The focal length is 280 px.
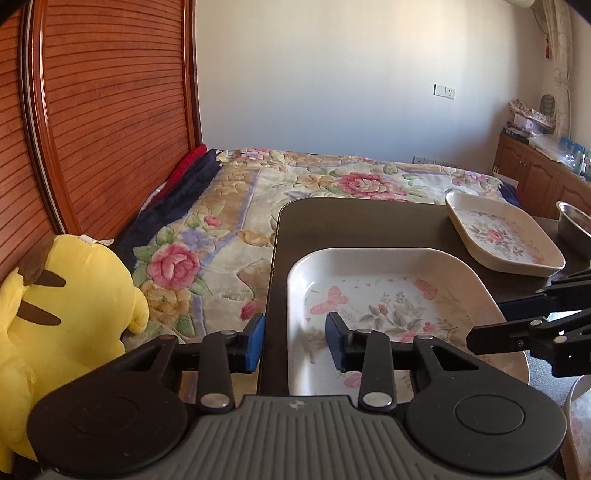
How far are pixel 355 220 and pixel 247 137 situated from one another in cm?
188.2

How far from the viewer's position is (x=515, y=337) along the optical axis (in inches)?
4.35

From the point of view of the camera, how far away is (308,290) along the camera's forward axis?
20.0 cm

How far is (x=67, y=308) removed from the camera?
11.27 inches

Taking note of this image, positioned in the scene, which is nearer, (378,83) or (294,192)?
(294,192)

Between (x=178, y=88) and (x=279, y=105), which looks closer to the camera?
(x=178, y=88)

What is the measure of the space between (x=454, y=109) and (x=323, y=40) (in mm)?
1088

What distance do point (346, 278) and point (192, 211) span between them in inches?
24.28

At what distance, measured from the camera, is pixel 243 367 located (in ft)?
0.321

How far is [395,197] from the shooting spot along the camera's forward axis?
950 millimetres

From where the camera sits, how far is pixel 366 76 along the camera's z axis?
1.568 m

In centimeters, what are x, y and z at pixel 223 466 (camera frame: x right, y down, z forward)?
(-1.4, 3.9, 3.9)

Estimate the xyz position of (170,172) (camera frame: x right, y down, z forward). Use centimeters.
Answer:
(-45.2, -29.9, 87.4)

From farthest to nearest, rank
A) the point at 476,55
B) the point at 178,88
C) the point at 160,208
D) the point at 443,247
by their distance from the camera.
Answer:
the point at 476,55, the point at 178,88, the point at 160,208, the point at 443,247

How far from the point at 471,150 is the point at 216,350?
2384 mm

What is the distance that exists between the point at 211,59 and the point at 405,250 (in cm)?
205.9

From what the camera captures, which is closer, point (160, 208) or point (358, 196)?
point (160, 208)

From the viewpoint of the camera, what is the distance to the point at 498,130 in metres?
1.619

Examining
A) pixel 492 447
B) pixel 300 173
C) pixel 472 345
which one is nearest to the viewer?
pixel 492 447

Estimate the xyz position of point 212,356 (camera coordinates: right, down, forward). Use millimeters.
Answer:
(-28, 33, 84)

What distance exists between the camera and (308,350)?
0.520 feet

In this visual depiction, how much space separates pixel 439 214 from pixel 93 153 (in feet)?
2.260

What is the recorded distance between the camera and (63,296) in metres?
0.286
